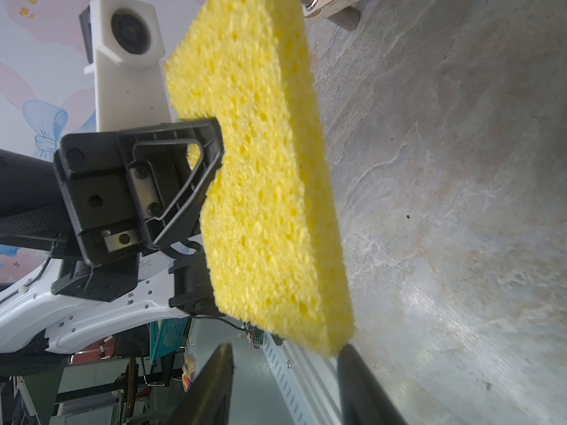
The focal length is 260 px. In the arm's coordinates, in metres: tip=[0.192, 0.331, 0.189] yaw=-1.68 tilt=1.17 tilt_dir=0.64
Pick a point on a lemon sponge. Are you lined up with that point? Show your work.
Lemon sponge: at (238, 75)
Going straight down, the gripper lands at: (487, 322)
Gap right in the picture ~ 0.015 m (as if seen from straight overhead; perspective puts the point's pixel left of the landing spot)
Gap up in the picture ~ 0.093 m
Picture right, in the arm's axes = (cos(yaw), sin(yaw)) = (cos(-1.68), sin(-1.68)) = (-0.109, -0.994)
Picture up, in the arm's axes = (-sin(yaw), cos(yaw)) = (0.994, -0.109)
Move = gap right * picture right + gap up * picture up = 0.015 * (-0.109, -0.994) + 0.093 * (0.994, -0.109) = (0.091, -0.025) m
Goal = tip + move = (0.192, 0.331) + (0.091, -0.025) = (0.283, 0.306) m
Distance to move = sqrt(0.091**2 + (-0.025)**2) = 0.094 m
Lined up (within 0.02 m)? 0.094 >= 0.02, so no
